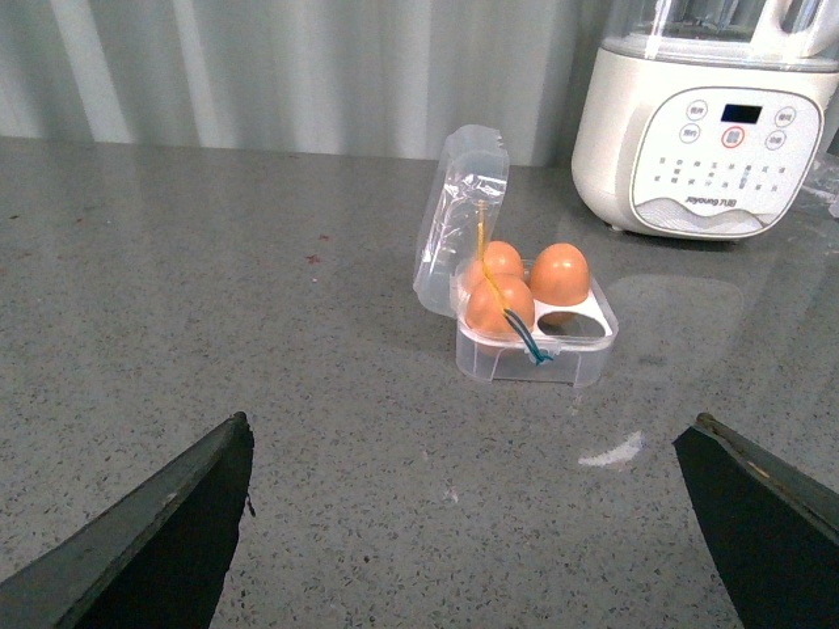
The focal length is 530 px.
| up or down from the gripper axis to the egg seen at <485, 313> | down |
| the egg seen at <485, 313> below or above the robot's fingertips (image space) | above |
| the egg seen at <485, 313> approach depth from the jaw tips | 19.9 centimetres |
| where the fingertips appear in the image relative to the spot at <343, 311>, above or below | below |
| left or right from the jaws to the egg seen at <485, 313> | right |
